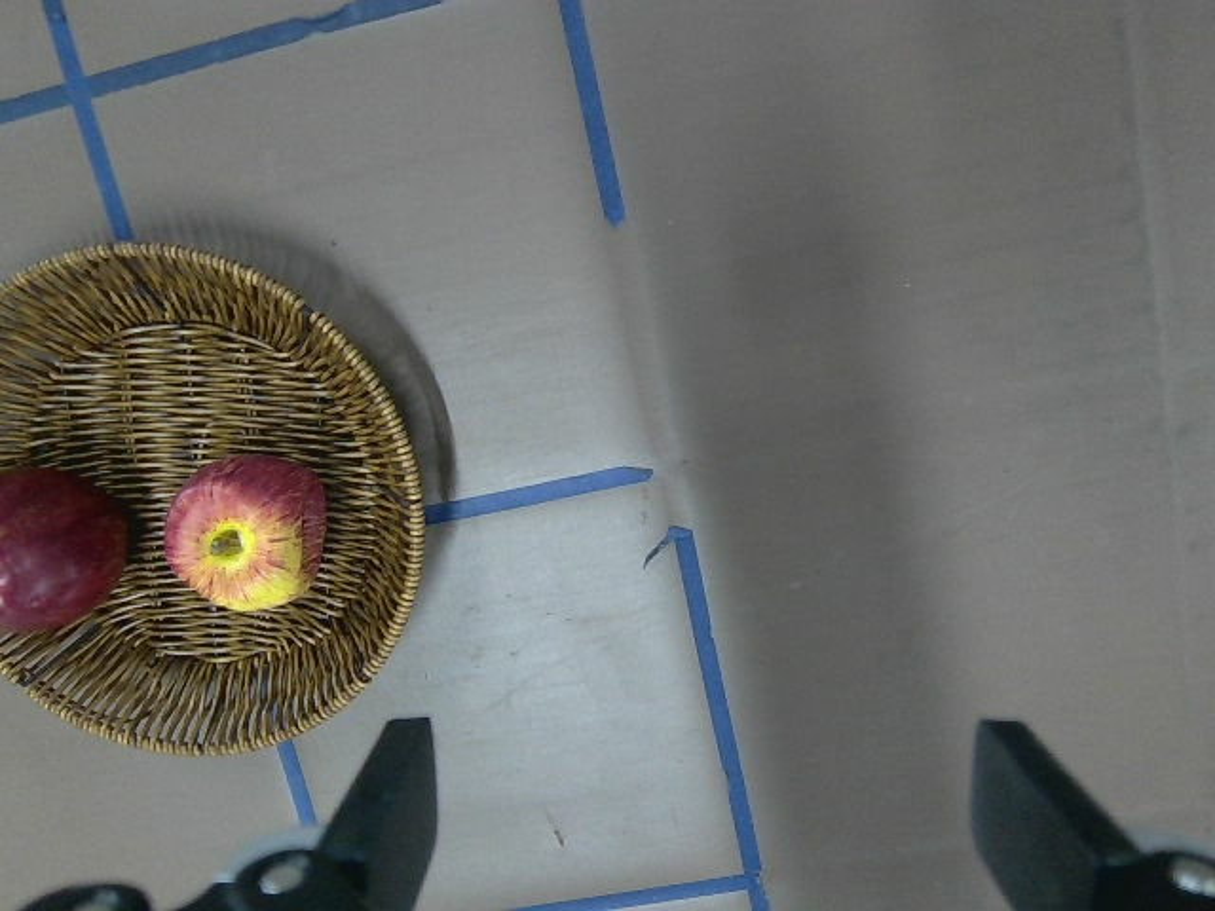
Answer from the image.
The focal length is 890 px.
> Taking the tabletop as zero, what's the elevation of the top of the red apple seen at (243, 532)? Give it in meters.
0.074
